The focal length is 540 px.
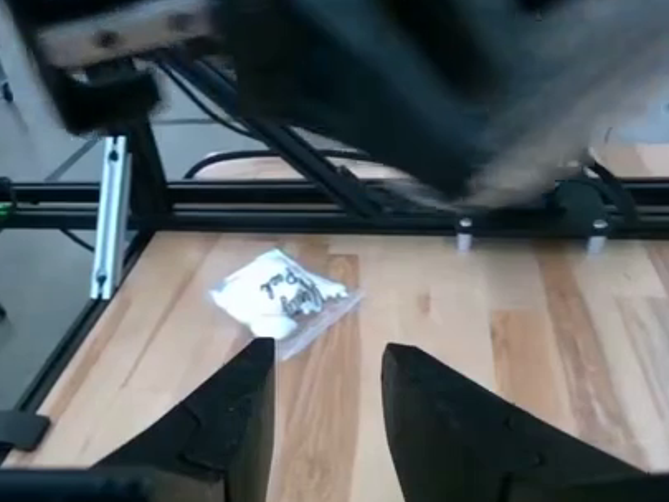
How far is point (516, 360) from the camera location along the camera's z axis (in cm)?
38.7

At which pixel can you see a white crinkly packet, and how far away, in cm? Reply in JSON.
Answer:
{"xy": [281, 293], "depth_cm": 42.3}

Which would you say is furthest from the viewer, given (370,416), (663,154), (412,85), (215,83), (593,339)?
(663,154)

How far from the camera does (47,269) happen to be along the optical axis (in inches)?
78.58

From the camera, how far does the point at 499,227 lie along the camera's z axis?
0.49 meters

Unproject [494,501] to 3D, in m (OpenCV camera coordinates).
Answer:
(0.018, 0.029, 0.063)

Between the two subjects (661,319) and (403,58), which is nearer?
(403,58)

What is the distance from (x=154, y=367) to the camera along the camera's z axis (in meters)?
0.40

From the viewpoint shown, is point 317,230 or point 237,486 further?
point 317,230

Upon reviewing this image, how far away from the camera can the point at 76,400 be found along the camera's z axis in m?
0.37

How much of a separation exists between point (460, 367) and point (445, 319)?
0.05m

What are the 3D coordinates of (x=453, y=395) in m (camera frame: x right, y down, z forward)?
(0.017, 0.021, 0.081)

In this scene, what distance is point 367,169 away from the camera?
61.2 centimetres

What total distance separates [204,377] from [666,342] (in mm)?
327

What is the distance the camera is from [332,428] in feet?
1.14

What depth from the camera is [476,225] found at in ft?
1.60

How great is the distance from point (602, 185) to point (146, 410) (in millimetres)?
433

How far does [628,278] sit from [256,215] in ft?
1.07
